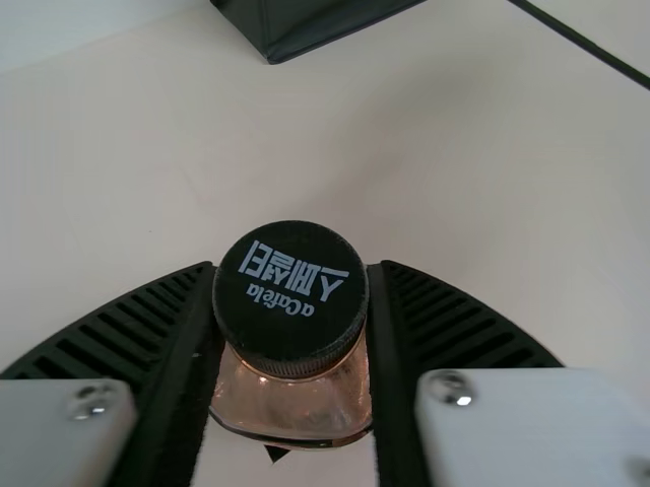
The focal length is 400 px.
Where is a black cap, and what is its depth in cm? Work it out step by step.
Location: (289, 293)
Endpoints: (290, 221), (290, 377)
Size in pixels = 377 - 221 = 156 px
Real size ~ 4.2 cm
Depth = focal length * real size / size in pixels = 400 * 4.2 / 156 = 10.8 cm
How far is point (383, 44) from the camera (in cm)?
41.0
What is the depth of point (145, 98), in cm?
36.8
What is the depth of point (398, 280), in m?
0.11
